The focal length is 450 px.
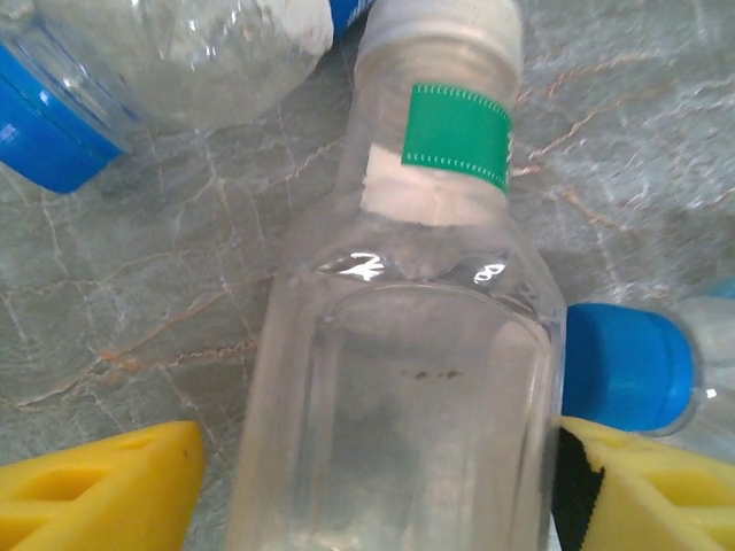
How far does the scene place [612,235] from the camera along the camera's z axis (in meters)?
0.14

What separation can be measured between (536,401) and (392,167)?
52mm

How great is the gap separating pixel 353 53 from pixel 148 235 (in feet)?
0.26

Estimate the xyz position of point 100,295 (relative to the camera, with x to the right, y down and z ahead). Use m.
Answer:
(-0.071, 0.005, 0.122)

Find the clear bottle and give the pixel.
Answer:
(402, 379)

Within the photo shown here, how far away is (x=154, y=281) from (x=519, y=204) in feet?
0.36

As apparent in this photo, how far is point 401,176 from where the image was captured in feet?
0.29

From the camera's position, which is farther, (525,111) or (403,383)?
(525,111)

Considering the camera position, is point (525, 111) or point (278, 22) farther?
point (525, 111)

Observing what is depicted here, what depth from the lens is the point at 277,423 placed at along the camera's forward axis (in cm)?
7.4

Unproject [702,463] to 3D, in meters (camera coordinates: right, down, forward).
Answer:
(0.052, 0.029, 0.068)

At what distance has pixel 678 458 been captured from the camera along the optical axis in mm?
71

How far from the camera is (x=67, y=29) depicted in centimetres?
8.6

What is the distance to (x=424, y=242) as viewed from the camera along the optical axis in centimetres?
8.2

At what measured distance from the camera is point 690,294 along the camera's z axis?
0.474 feet

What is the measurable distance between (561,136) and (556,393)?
9.1 centimetres

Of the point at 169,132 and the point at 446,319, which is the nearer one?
the point at 446,319

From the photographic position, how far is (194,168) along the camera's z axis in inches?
4.99
